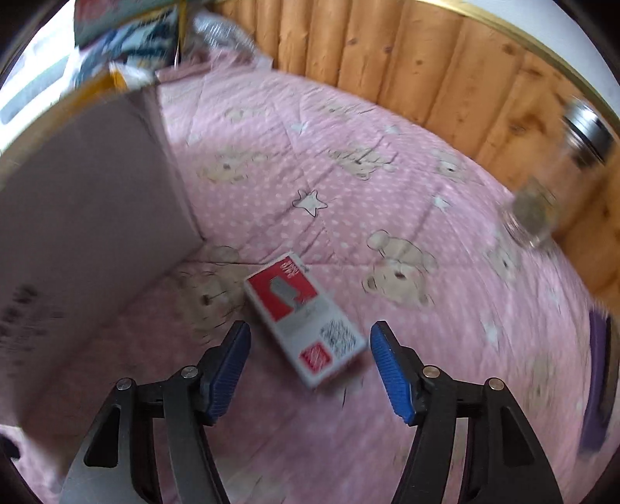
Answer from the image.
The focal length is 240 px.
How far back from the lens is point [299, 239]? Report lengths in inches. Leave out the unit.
6.5

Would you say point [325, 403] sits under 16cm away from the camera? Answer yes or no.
yes

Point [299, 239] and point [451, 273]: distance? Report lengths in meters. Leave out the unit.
0.119

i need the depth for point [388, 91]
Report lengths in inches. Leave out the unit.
11.6

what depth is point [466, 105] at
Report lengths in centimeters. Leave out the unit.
22.0

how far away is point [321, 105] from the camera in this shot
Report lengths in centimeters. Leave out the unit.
29.1

